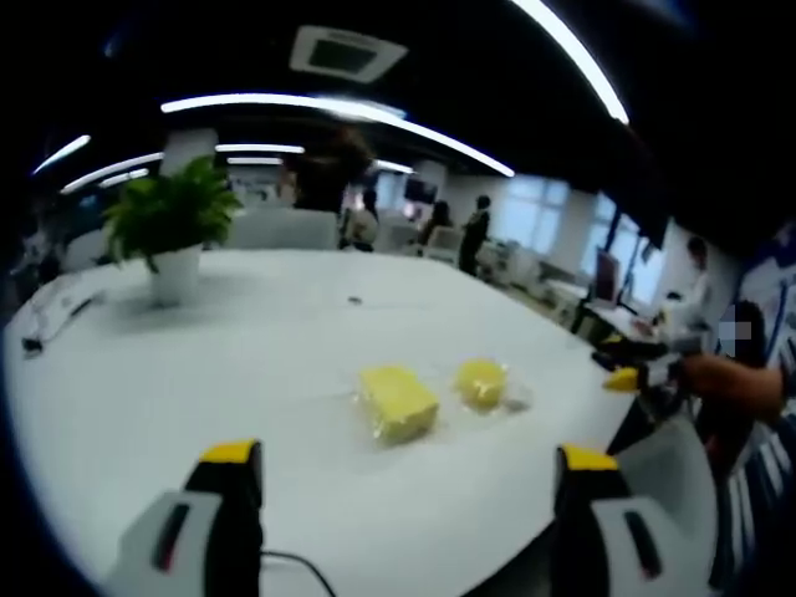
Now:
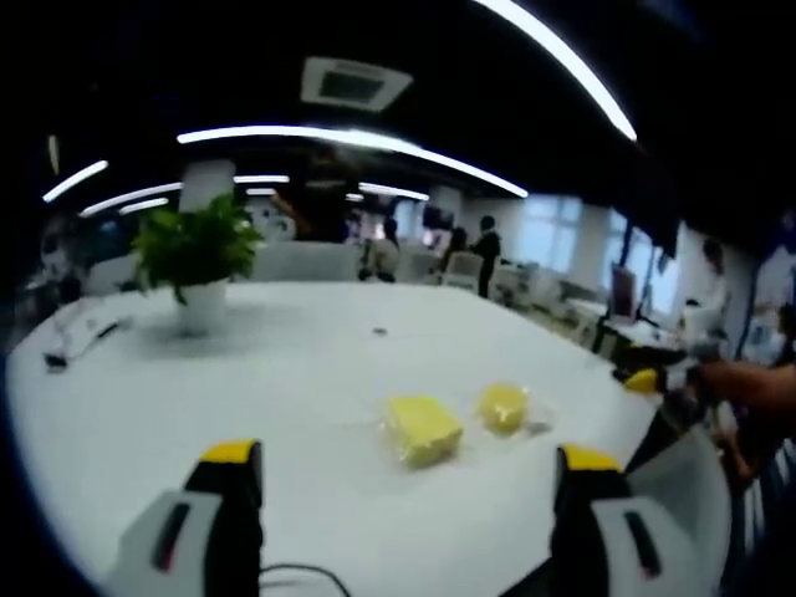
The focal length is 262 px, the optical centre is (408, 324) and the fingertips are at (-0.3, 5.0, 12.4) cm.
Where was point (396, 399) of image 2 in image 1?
[372, 372]
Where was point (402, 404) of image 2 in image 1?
[377, 379]
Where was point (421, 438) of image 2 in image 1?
[395, 413]
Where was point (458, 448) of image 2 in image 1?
[434, 424]
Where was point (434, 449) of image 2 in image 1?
[409, 425]
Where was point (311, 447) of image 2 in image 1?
[283, 421]
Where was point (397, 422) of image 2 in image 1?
[371, 395]
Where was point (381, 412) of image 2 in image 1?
[354, 384]
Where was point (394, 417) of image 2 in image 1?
[368, 390]
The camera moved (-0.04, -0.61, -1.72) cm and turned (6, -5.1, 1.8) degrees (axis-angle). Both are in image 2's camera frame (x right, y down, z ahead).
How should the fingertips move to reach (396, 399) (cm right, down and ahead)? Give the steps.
In image 1: (372, 372)
Lens distortion: small
Corrected for the turn = (372, 372) rotated by (-6, 5.1, -1.8) degrees = (397, 401)
Parallax in y = 401 - 399 = 2 px, too small to triangulate
Depth ~ 33.9 cm
Right of the camera ~ -1.6 cm
Down from the camera ~ 9.9 cm
Offset = (right, down, depth) - fingertips = (-1.6, 9.9, 33.9) - (-0.3, 5.0, 12.4) = (-1.3, 4.9, 21.5) cm
Between the fingers? no
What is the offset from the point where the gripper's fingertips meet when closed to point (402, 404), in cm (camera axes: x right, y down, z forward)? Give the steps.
In image 1: (377, 379)
Lens distortion: small
Corrected for the turn = (377, 379) rotated by (-6, 5.1, -1.8) degrees = (402, 409)
Parallax in y = 409 - 404 = 5 px, too small to triangulate
Depth ~ 32.8 cm
Right of the camera ~ -0.8 cm
Down from the camera ~ 10.4 cm
Offset = (right, down, depth) - fingertips = (-0.8, 10.4, 32.8) - (-0.3, 5.0, 12.4) = (-0.5, 5.4, 20.4) cm
Between the fingers? no
